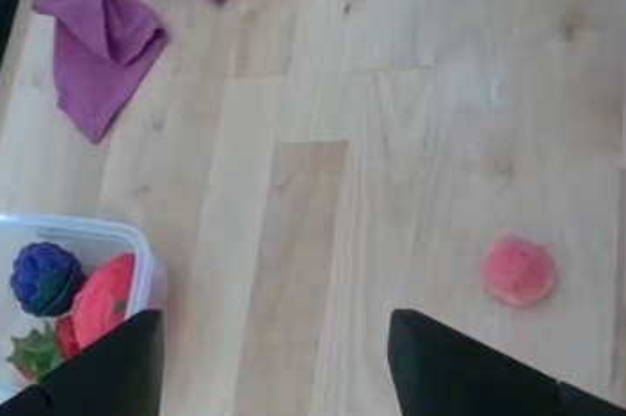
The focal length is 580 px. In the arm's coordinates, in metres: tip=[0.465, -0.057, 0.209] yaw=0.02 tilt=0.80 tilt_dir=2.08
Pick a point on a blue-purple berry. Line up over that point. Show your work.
Blue-purple berry: at (45, 276)
Spot straight below the gripper: (437, 403)
Gap right in the image ≈ -0.230 m
Gap up in the image ≈ 0.086 m
Image right, in the arm's axes = (cos(yaw), sin(yaw)) = (cos(0.02), sin(0.02)) = (1.000, 0.020)
Image up, in the arm's axes = (-sin(yaw), cos(yaw)) = (-0.020, 1.000)
Move = gap right × image right + gap up × image up = -0.230 × (1.000, 0.020) + 0.086 × (-0.020, 1.000) = (-0.232, 0.081) m
Target = tip + move = (0.465, -0.057) + (-0.232, 0.081) = (0.233, 0.024) m
Distance to move = √((-0.232)² + 0.081²) = 0.246 m
Lined up before the move (within 0.02 m)? 0.246 ≥ 0.02, so no
